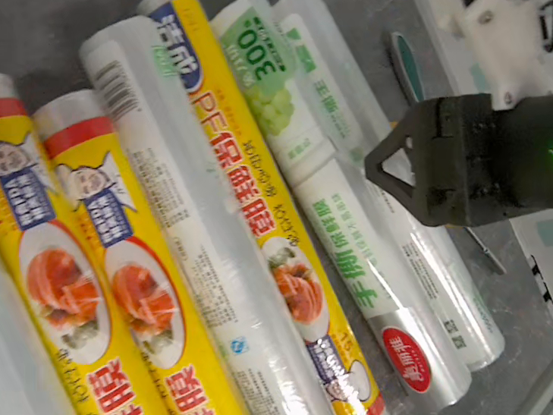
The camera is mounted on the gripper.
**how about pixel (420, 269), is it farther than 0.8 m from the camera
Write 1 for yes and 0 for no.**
0

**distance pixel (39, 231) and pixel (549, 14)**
The 3D distance between pixel (39, 231) and pixel (549, 14) comes to 0.304 m.

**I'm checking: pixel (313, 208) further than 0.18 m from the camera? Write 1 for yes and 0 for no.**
1

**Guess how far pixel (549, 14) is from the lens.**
From the look of it, pixel (549, 14) is 0.300 m from the camera.

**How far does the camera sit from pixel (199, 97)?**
The camera depth at pixel (199, 97) is 0.313 m.

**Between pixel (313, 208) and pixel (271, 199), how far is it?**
Going straight from pixel (271, 199) to pixel (313, 208) covers 0.043 m.

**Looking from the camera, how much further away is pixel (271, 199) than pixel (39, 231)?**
Subtracting the depth of pixel (39, 231) from that of pixel (271, 199) gives 0.075 m.

